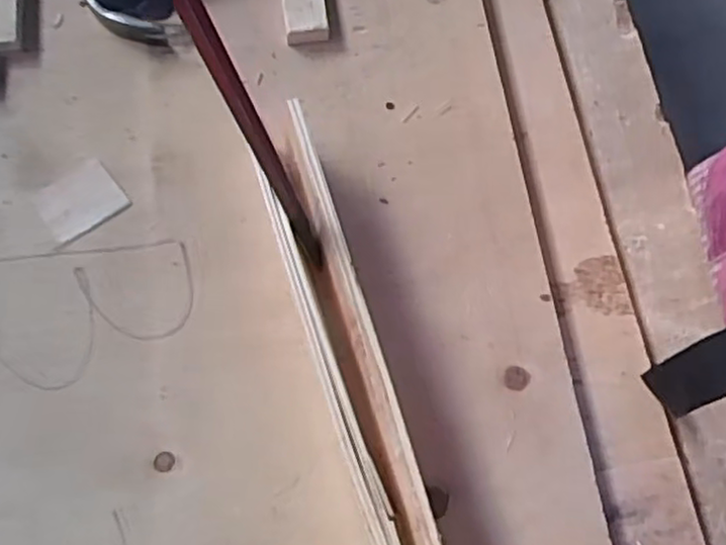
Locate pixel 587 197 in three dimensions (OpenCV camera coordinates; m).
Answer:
(0.168, -0.056, 0.534)

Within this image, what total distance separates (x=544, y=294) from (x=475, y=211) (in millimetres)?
73

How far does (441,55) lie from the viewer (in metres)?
0.541

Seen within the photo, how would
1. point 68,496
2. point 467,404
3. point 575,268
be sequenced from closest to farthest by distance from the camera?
point 68,496, point 467,404, point 575,268

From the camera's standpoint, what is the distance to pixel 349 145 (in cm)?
50.7

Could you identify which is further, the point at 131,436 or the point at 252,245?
the point at 252,245

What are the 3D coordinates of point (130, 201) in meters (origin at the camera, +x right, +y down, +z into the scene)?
(-0.154, -0.047, 0.477)

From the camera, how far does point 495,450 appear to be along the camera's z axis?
1.457 ft

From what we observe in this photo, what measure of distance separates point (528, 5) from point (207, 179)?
0.986 feet

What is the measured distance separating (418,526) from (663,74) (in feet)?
4.361

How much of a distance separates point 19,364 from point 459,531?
283 millimetres

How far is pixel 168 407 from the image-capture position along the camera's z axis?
43.6 centimetres

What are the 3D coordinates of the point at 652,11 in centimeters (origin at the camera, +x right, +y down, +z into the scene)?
(58.4, -52.6, 144.4)

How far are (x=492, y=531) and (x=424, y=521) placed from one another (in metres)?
0.080

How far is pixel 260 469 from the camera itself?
428mm

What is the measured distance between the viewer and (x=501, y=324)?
1.540 ft

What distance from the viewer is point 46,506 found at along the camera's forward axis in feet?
1.332

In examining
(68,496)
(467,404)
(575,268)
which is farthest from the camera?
(575,268)

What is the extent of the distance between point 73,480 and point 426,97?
1.137 feet

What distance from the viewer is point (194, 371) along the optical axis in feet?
1.463

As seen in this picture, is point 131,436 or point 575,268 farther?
point 575,268

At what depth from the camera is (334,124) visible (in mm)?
512

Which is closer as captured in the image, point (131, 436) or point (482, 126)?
point (131, 436)
